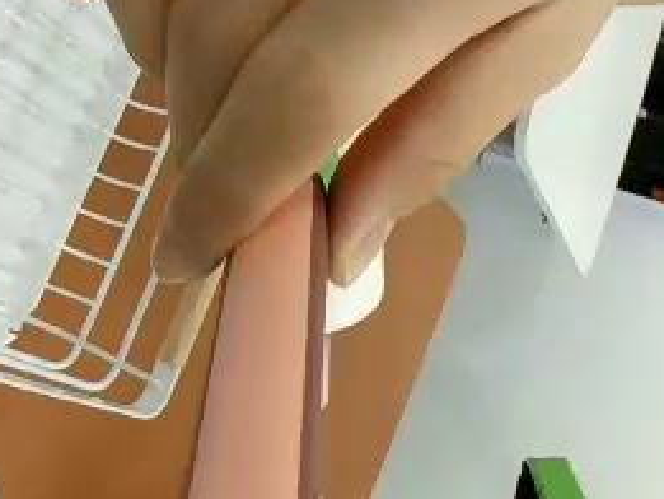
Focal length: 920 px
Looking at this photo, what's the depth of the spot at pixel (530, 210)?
~1.76m
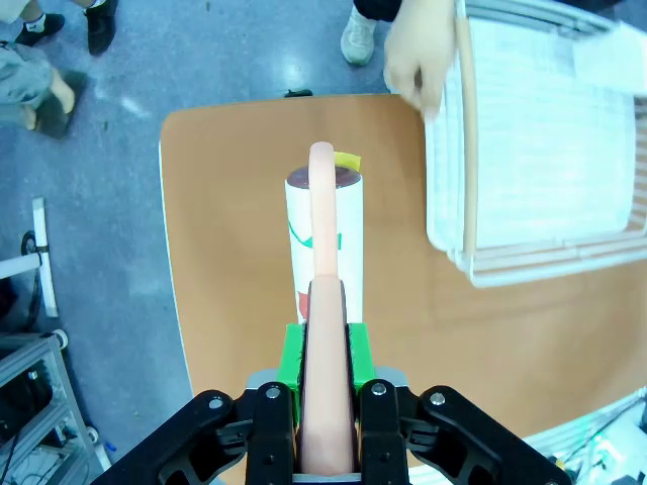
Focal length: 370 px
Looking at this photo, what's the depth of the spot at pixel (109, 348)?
~1.28m
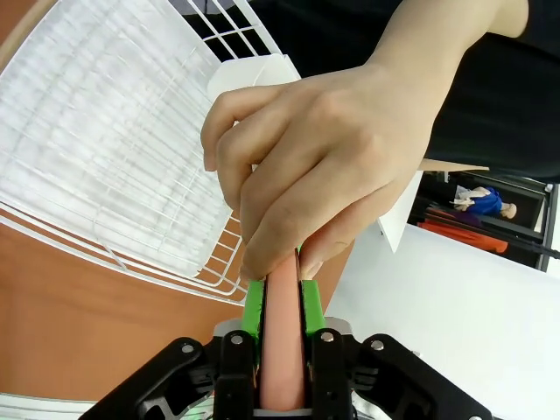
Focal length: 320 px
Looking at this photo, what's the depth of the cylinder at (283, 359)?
~0.10m
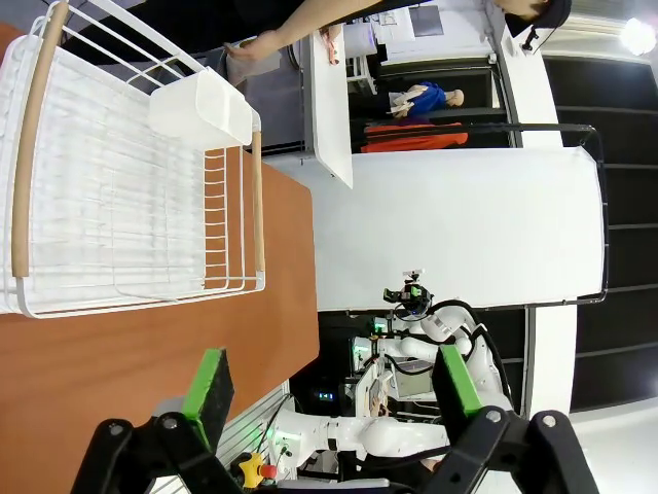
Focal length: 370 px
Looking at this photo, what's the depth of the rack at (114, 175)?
~0.45m
